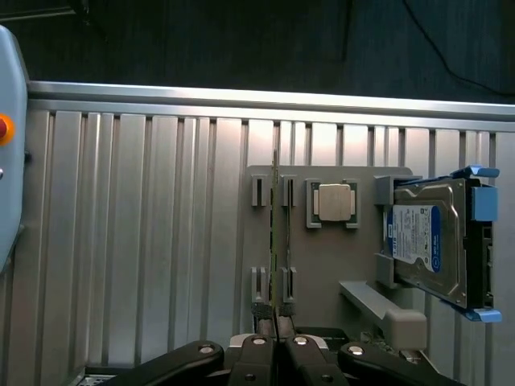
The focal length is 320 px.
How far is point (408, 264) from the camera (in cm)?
32.4
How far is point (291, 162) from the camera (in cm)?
39.6
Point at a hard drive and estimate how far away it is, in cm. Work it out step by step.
Position in the image: (438, 236)
Endpoints: (437, 296), (440, 179)
Apparent size = √((440 − 437)² + (296 − 179)²) = 117 px
Real size ≈ 10.2 cm
Depth = focal length × real size / apparent size = 320 × 10.2 / 117 = 27.9 cm
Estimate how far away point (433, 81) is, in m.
1.290
